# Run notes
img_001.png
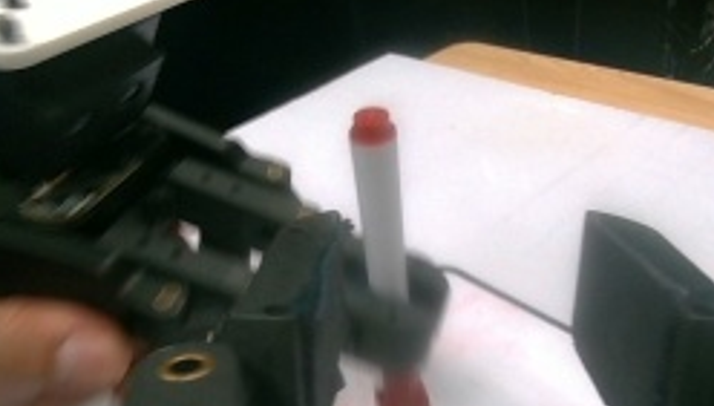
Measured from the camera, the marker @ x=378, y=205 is 14.6 centimeters away.
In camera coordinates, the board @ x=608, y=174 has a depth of 37.2 centimeters.
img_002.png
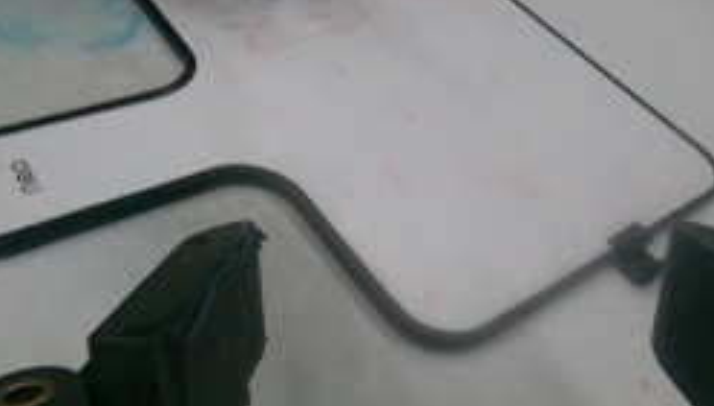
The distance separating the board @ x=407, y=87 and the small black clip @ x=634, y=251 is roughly 9.9 centimeters.
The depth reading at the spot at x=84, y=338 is 14.9 centimeters.
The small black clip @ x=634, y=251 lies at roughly 19.5 centimeters from the camera.
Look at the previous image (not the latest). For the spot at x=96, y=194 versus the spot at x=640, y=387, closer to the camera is the spot at x=640, y=387.
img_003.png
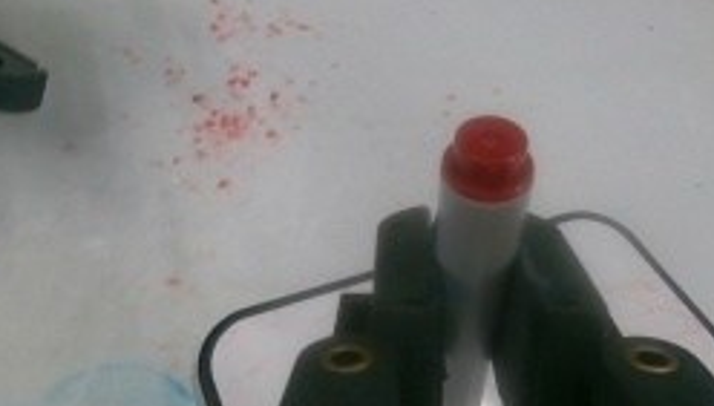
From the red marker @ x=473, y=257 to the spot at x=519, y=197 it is 1.1 centimeters.
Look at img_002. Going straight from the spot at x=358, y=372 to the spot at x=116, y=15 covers 16.2 centimeters.
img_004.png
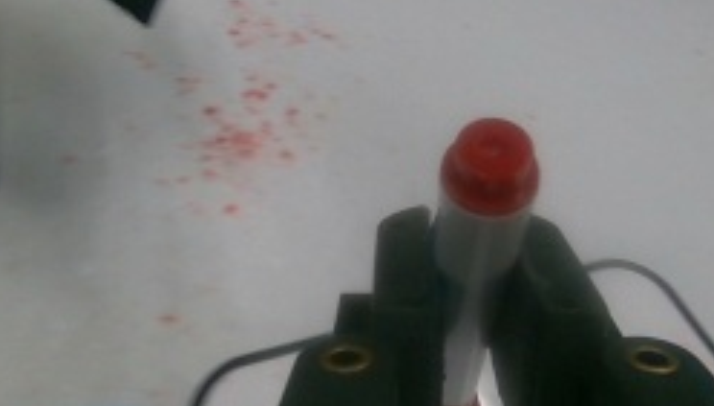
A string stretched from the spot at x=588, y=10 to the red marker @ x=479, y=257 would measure 29.5 centimeters.
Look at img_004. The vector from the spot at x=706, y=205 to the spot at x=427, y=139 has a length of 11.6 centimeters.
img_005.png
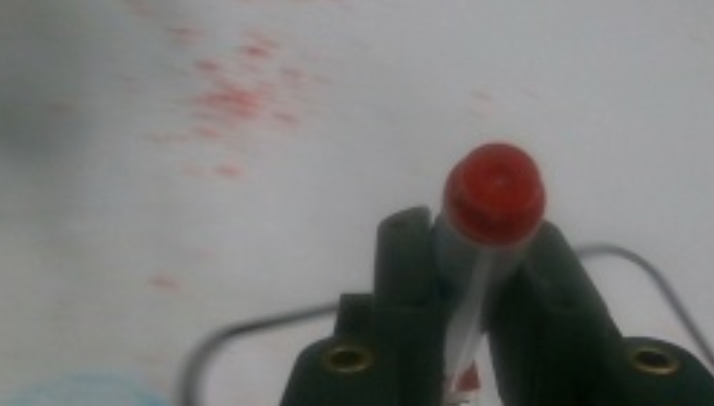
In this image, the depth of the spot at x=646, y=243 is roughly 22.3 centimeters.
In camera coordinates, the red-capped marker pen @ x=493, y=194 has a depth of 7.8 centimeters.
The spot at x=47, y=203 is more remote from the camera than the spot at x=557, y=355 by 11.6 centimeters.
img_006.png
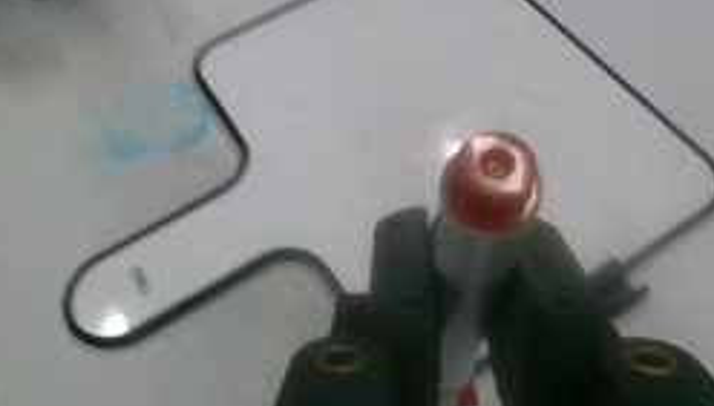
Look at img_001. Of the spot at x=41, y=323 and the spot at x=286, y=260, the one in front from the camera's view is the spot at x=286, y=260.
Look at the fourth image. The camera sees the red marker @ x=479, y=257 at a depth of 8.4 centimeters.
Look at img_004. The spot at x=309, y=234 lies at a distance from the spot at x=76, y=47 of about 13.1 centimeters.
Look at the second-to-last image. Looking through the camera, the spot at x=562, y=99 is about 26.6 centimeters away.
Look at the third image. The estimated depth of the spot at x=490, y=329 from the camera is 9.3 centimeters.
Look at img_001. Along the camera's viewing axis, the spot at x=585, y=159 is 39.2 centimeters out.
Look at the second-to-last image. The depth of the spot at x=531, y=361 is 7.7 centimeters.
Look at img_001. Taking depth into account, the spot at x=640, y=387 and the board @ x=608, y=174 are 32.0 centimeters apart.
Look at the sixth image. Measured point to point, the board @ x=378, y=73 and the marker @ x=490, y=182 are 22.5 centimeters apart.
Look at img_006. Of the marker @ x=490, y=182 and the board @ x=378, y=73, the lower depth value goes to the marker.
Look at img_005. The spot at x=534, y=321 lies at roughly 7.7 centimeters from the camera.
